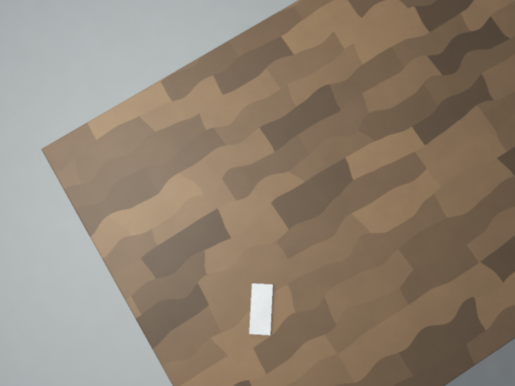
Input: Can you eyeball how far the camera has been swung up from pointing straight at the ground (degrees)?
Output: 10
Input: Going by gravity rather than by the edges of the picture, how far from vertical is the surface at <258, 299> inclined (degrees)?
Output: 90
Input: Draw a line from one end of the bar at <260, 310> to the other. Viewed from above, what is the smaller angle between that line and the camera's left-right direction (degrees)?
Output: 87
